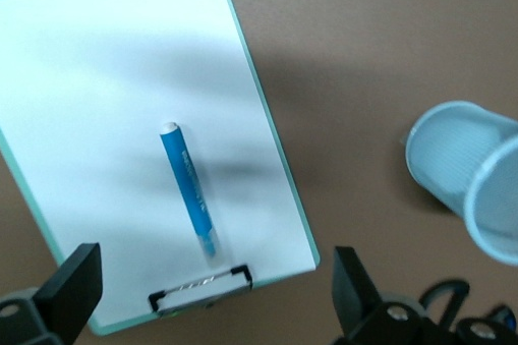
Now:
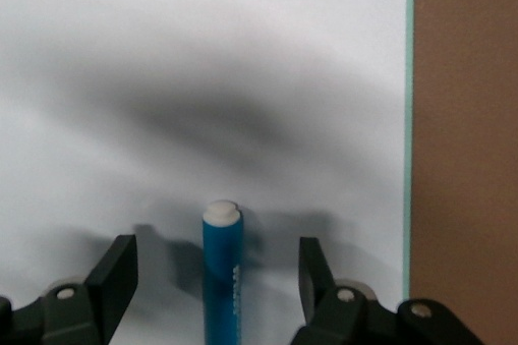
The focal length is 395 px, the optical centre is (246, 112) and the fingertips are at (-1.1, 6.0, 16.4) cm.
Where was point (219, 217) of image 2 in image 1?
[165, 129]
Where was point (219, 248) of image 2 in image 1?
[171, 144]
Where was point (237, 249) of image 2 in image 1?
[179, 143]
